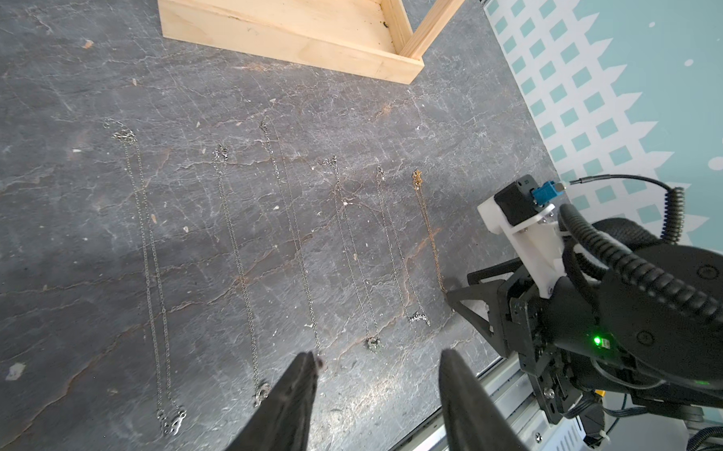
Query: Point (x=256, y=422) vs point (x=212, y=192): is the first one nearer the camera? Reply YES or NO.
Result: YES.
Query: Roughly how far is point (x=256, y=422) from point (x=205, y=263) in the actual scene in inches?
Result: Around 6.9 in.
Query: Looking at this photo, is point (x=448, y=174) or point (x=683, y=336) farther from where the picture was taken?
Result: Point (x=448, y=174).
Query: Tell me if point (x=205, y=263) is beyond 5.7 in from the camera. Reply YES or NO.
Result: YES.
Query: Figure out whether point (x=530, y=137) or point (x=186, y=206) is nearer the camera.
Result: Point (x=186, y=206).
